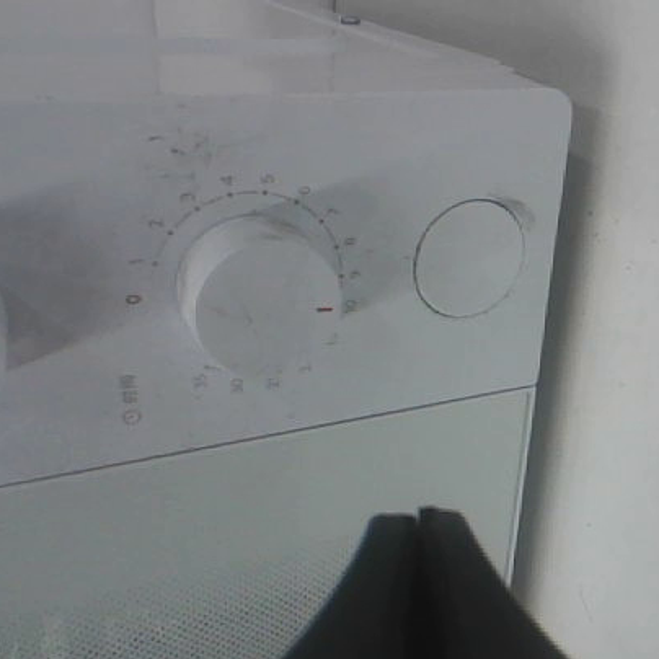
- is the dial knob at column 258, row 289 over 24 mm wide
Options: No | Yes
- Yes
